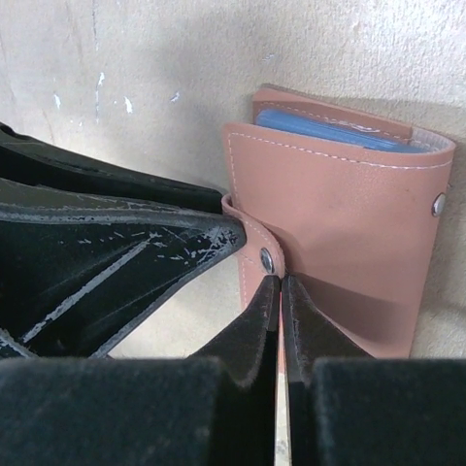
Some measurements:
How far forward must the end effector still travel before its fingertips come level with the card holder at column 336, row 203? Answer in centimetres. Answer: about 0.5 cm
Operator check: the card holder at column 336, row 203 left or right of TCP? Answer: right
